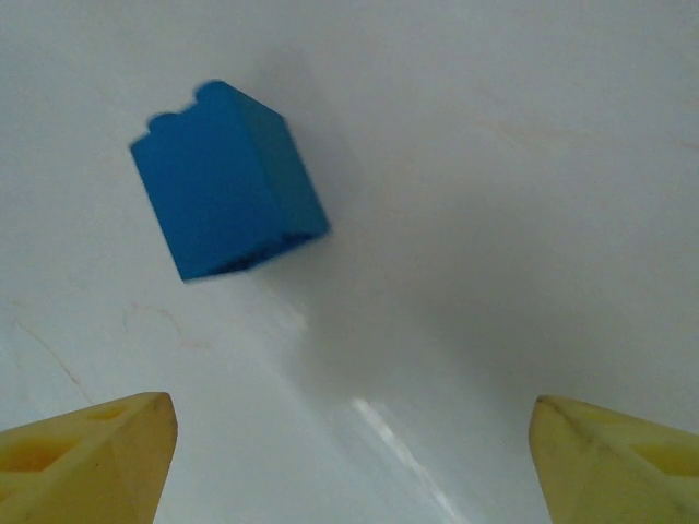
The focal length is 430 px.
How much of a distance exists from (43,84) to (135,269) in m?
0.08

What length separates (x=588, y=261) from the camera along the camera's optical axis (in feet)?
0.35

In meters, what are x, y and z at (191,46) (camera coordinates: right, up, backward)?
(-0.050, 0.069, -0.136)

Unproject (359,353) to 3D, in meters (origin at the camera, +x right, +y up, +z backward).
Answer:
(0.004, -0.027, -0.127)

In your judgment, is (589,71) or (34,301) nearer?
(589,71)

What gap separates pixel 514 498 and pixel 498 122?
102 millimetres

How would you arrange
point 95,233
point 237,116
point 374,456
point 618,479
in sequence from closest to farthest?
1. point 618,479
2. point 237,116
3. point 374,456
4. point 95,233

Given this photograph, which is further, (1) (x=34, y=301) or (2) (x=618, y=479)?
(1) (x=34, y=301)

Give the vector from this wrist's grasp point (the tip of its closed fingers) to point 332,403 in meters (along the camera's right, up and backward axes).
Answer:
(-0.006, -0.009, -0.036)

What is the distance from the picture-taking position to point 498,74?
0.11m

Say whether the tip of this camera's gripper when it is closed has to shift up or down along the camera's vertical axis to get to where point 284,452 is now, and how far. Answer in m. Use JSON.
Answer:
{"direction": "down", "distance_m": 0.027}

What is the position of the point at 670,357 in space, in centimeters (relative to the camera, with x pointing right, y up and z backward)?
(7.9, -2.3, -10.4)

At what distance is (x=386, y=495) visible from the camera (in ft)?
0.42

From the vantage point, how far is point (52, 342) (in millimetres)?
162

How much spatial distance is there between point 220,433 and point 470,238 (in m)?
0.10

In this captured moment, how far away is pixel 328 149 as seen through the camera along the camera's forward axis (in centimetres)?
12.5

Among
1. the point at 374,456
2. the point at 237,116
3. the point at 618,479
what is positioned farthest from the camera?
the point at 374,456

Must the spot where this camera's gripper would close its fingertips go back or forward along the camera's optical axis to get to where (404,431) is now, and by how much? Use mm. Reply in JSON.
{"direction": "forward", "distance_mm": 31}

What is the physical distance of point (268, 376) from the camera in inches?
5.36

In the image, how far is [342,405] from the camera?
5.10 inches

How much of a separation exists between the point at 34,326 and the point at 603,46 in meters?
0.21

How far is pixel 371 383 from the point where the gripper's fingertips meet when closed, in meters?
0.03

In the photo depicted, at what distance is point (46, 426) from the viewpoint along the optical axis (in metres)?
0.07

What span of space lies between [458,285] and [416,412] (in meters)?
0.04

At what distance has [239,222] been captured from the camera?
0.327 feet

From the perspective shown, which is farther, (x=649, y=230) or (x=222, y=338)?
(x=222, y=338)

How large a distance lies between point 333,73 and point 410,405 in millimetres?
98
